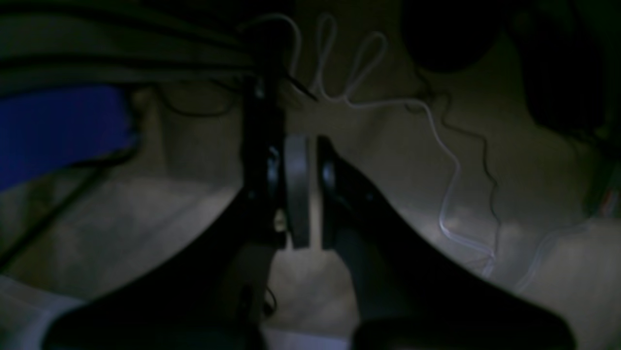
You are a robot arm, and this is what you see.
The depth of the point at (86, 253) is 103 centimetres.
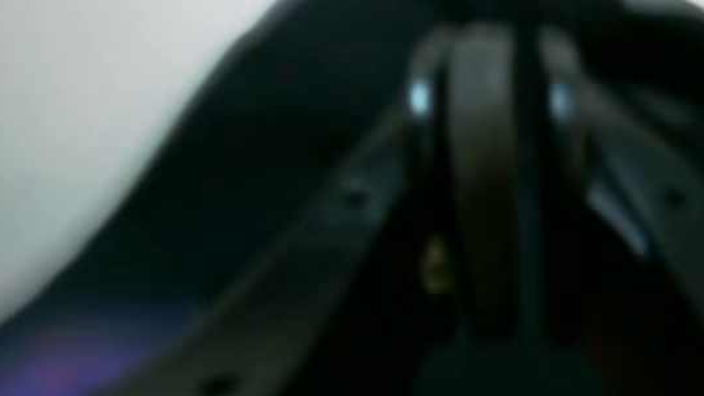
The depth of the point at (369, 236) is 8 centimetres.
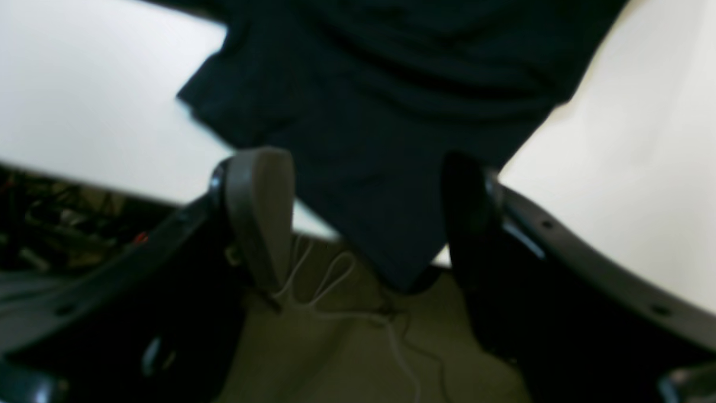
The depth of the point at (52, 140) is 18 centimetres.
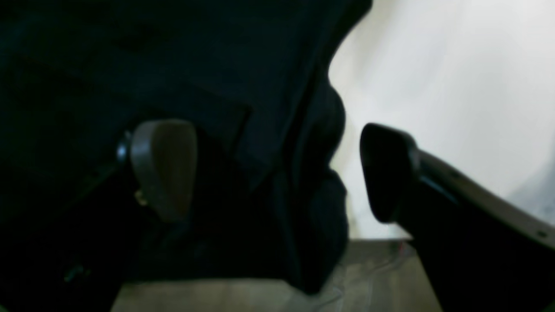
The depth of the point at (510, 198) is 19 centimetres.
